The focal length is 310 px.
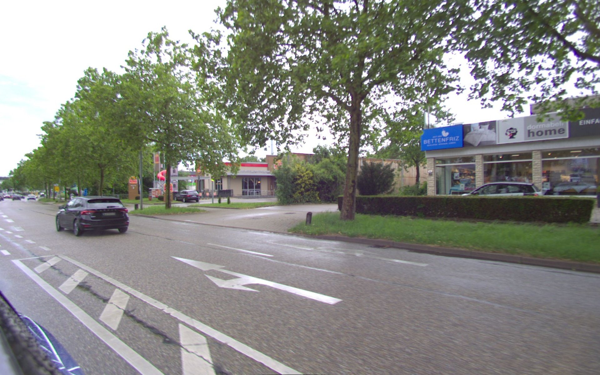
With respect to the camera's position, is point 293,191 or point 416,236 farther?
point 293,191

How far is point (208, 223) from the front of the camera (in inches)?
660

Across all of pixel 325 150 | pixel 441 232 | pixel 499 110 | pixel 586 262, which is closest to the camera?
pixel 586 262

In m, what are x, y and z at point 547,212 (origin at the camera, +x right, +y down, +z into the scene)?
(9.19, 0.94, 11.38)

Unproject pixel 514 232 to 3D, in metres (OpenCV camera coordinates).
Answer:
(6.22, 1.26, 8.83)

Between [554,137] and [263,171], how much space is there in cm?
3880

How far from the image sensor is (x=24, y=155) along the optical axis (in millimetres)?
42115

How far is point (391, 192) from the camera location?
58.4ft

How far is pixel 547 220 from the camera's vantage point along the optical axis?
11.3 m

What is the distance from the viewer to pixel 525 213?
38.5 feet

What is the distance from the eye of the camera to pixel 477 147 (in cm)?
2015

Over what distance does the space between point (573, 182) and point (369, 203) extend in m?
11.7

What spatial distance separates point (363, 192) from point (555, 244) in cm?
3012

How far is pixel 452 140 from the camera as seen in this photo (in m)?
20.9

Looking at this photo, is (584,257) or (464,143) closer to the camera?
(584,257)

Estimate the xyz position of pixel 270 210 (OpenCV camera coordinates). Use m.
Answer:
(-1.88, 1.73, 23.16)

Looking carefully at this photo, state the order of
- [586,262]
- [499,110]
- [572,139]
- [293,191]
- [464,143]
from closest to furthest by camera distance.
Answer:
1. [586,262]
2. [499,110]
3. [572,139]
4. [464,143]
5. [293,191]

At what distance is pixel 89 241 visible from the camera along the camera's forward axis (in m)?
10.0

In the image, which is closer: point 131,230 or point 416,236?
point 416,236

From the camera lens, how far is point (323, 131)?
52.1ft

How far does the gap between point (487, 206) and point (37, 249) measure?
15.4 m

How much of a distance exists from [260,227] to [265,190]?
3724 cm

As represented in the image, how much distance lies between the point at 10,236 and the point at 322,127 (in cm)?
1403
